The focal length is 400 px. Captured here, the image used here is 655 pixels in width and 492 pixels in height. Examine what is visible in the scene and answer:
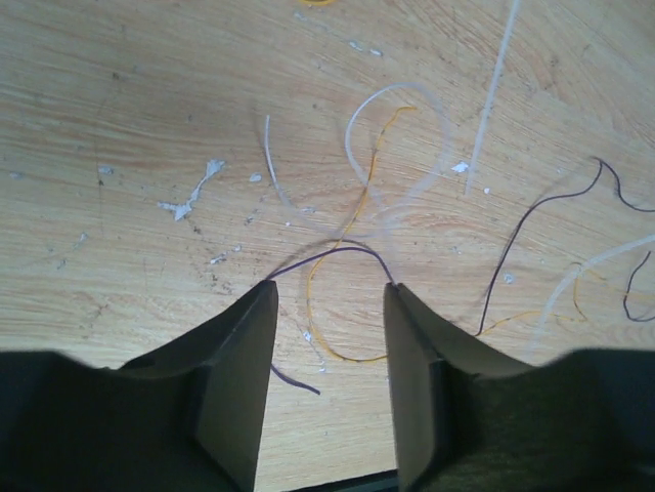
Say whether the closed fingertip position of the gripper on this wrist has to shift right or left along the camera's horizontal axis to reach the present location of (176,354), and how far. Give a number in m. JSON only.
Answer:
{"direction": "left", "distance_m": 0.024}

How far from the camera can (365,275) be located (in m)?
0.277

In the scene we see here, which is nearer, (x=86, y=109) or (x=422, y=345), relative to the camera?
(x=422, y=345)

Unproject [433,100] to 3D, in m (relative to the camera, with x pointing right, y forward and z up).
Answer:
(0.073, 0.277, 0.101)

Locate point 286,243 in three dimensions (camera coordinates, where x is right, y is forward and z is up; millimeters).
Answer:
(-26, 245, 2)

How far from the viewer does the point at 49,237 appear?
18.7cm

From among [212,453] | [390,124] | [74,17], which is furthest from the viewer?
[390,124]

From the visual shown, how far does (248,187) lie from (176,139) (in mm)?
45

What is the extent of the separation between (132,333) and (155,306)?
0.058ft

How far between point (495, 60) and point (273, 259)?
0.222 m

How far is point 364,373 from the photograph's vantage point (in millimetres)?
294

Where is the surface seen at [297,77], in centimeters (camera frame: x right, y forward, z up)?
(-1.8, 22.8, 9.7)

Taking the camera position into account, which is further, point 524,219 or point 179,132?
point 524,219

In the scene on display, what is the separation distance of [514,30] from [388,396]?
11.59 inches

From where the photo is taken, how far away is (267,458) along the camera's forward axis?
268 mm

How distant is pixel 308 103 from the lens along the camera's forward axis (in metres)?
0.234

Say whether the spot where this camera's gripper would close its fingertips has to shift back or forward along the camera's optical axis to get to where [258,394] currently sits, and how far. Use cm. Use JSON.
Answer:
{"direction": "back", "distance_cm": 3.7}

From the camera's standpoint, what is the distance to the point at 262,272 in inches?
9.49

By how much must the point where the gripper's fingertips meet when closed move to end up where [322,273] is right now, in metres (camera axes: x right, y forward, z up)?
(0.003, 0.111, 0.001)

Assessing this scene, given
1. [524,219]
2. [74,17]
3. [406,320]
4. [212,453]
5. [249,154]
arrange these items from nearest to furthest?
1. [212,453]
2. [406,320]
3. [74,17]
4. [249,154]
5. [524,219]

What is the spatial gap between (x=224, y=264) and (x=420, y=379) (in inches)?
6.50

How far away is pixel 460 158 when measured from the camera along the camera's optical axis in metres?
0.298

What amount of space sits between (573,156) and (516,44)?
0.122 meters

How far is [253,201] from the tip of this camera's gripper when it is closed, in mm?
99

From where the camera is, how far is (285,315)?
25.4 centimetres

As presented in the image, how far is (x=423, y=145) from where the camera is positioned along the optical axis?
0.917 feet

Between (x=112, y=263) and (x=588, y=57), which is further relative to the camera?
(x=588, y=57)
